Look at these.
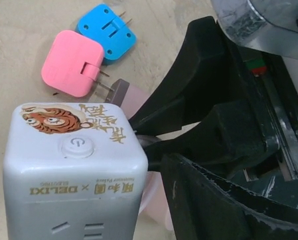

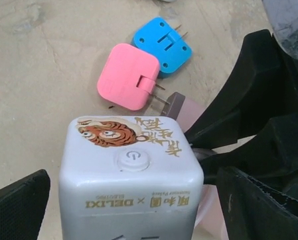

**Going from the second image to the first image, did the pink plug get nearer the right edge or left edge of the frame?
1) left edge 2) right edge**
1

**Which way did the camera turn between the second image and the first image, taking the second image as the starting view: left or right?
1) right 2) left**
1

